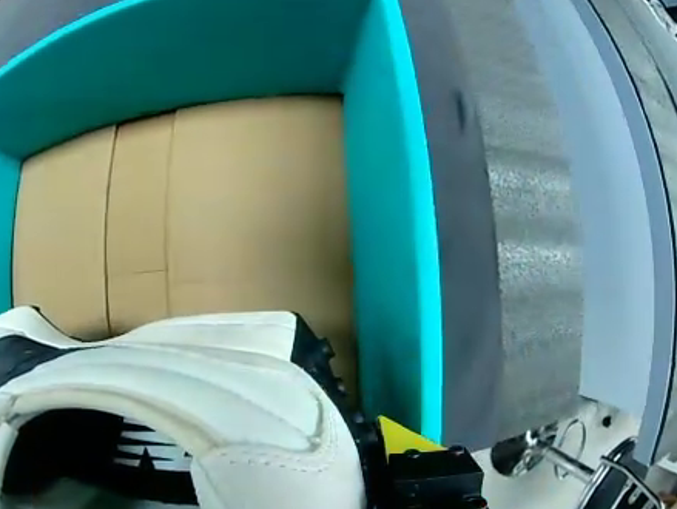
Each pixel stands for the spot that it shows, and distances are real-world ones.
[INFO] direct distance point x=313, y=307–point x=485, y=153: 21 centimetres
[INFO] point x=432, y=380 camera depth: 11 centimetres
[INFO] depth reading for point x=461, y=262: 26 centimetres
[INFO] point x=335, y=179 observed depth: 25 centimetres
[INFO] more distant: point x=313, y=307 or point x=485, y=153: Point x=485, y=153
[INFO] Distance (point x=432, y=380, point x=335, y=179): 18 centimetres
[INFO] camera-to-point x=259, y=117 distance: 25 centimetres
